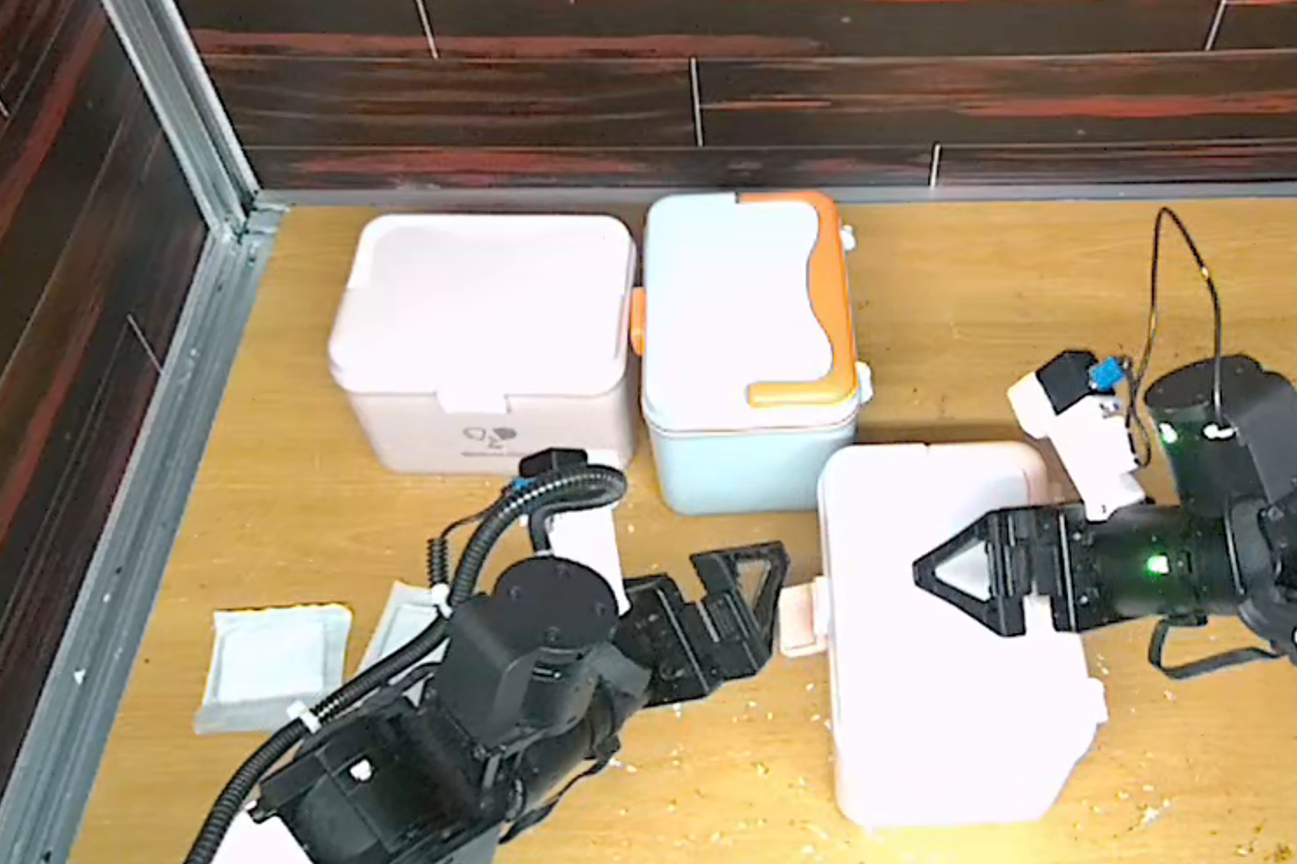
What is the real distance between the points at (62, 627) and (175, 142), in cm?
43.5
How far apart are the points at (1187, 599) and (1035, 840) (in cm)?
30.5
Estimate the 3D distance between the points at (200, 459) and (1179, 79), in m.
0.90
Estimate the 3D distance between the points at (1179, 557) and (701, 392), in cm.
37.3
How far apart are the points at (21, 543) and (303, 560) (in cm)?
19.6
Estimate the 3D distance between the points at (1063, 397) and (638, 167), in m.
0.65
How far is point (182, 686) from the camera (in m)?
0.92
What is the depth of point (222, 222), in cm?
124.9
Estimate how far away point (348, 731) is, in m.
0.58
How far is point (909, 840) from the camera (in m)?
0.86
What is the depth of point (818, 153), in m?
1.22
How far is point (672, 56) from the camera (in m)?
1.12
